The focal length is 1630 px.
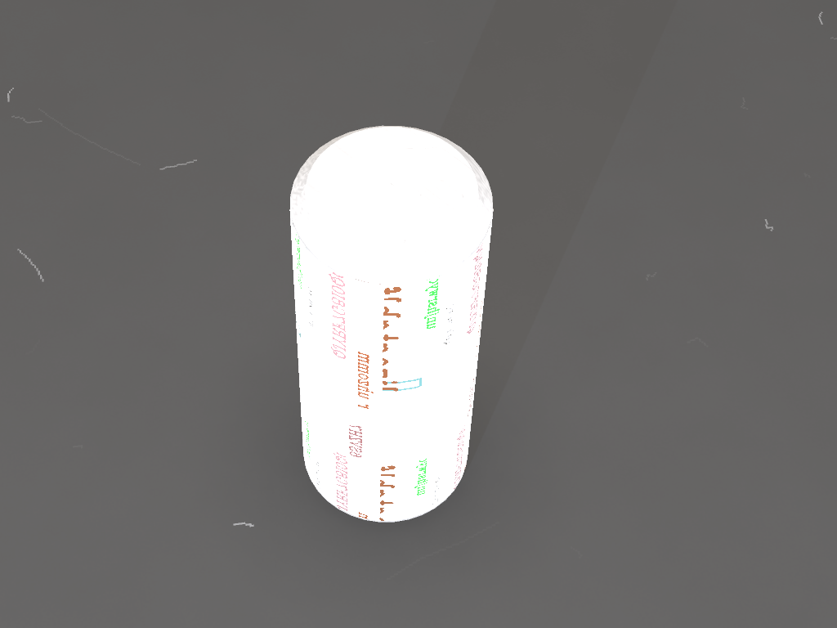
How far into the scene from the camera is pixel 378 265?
411mm

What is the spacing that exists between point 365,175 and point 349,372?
57 millimetres

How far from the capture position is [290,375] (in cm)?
55.0

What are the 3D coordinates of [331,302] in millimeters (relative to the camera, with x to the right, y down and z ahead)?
(-23, -3, 426)

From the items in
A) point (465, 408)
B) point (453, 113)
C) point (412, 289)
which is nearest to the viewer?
point (412, 289)

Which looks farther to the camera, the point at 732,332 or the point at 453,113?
the point at 453,113

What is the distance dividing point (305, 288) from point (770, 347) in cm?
19.9

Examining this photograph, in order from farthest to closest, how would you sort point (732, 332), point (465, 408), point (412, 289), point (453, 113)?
point (453, 113) → point (732, 332) → point (465, 408) → point (412, 289)

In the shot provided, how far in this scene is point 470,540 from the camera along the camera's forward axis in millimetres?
515

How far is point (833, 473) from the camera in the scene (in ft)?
1.75

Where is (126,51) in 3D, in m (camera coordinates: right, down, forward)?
(-0.114, -0.102, 0.635)

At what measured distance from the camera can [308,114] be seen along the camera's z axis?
61.9 centimetres

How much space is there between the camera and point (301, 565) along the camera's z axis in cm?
50.9

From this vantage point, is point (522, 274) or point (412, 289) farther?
point (522, 274)

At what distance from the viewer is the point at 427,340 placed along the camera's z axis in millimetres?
436

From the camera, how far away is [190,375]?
1.799 feet

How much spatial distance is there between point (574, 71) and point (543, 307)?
4.51 inches

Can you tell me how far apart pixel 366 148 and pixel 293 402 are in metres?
0.14

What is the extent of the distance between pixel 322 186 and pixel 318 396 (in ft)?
0.24

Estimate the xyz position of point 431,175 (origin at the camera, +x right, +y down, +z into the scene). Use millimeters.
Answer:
(3, -36, 427)

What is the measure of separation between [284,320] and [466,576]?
11.4cm

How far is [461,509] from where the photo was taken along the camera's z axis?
522mm
